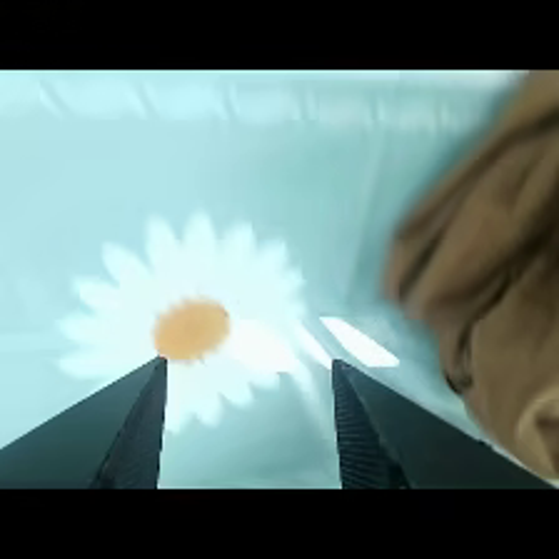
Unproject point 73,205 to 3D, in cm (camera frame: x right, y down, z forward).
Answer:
(-7.8, -3.5, 25.1)

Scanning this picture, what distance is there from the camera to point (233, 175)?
268 millimetres

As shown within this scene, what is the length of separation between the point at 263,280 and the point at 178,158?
0.074m

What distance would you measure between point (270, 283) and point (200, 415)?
0.082 m

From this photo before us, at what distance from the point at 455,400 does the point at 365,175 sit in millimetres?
170

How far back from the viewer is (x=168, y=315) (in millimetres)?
286

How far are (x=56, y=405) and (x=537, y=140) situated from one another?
10.39 inches

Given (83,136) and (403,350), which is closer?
(83,136)

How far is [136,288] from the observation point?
275mm

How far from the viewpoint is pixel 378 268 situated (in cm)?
31.3

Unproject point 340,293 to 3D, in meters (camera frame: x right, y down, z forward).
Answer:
(0.042, 0.002, 0.313)

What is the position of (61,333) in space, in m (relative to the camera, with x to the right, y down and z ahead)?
(-0.091, 0.020, 0.273)

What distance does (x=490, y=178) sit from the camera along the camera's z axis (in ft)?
0.952

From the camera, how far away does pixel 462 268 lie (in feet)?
0.963

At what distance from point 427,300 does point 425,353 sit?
0.059m

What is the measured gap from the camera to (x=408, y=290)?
0.310m

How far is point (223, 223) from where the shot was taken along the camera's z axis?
275 mm

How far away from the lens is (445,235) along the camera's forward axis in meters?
0.296

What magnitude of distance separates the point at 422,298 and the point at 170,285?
126 millimetres
